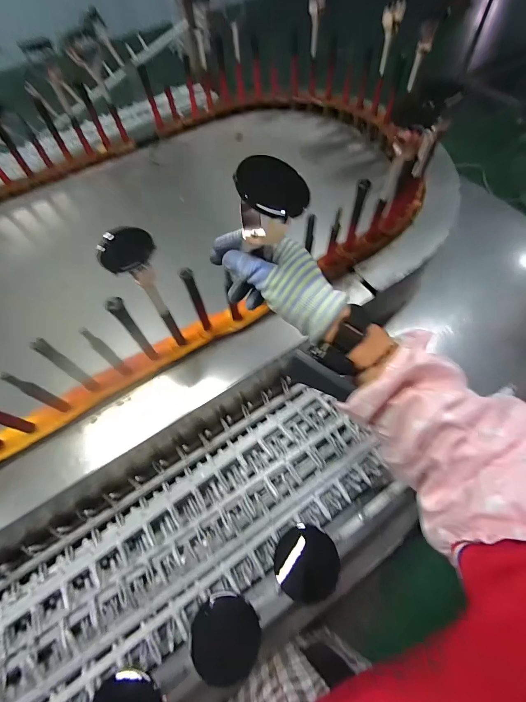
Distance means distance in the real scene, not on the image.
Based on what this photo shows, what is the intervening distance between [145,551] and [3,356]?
0.77m

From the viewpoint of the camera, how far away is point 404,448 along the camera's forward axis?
27.7cm

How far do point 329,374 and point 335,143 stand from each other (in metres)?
0.81

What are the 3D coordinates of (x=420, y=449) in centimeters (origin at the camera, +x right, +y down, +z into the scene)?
(13.4, 8.4, 27.1)

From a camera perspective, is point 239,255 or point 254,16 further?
point 254,16

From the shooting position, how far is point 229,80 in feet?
2.96

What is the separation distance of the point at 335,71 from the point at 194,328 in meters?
0.87

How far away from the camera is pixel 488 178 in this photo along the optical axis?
2204mm

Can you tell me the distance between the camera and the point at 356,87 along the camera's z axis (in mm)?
856

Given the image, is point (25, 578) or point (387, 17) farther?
point (387, 17)

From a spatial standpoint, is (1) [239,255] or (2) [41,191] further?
(2) [41,191]

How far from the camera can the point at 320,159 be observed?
836 mm

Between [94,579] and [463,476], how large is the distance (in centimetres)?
55.4

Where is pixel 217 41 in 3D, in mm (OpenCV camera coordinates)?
(-119, -811, 834)

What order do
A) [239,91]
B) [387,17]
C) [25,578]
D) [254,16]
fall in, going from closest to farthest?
[25,578] → [387,17] → [254,16] → [239,91]

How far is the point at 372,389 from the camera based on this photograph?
27.4 centimetres

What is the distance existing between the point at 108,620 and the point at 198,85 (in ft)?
4.03

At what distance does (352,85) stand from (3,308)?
1147mm

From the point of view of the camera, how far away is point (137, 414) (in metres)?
0.52

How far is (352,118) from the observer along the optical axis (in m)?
0.90

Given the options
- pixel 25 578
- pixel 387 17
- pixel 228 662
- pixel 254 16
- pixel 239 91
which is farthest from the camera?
pixel 239 91

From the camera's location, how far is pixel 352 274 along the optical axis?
63.7 cm

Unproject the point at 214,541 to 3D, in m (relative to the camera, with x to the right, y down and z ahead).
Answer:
(-0.084, 0.330, 0.550)
